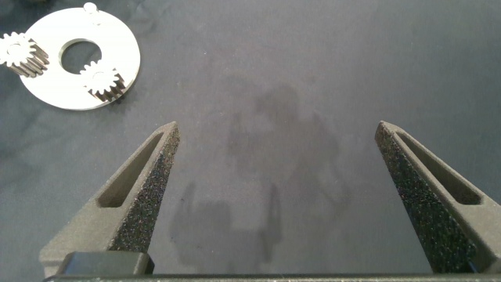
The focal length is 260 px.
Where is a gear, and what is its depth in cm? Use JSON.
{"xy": [23, 56], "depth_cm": 28.3}
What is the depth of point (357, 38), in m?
0.394
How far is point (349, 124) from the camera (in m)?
0.359
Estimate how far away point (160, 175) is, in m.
0.099
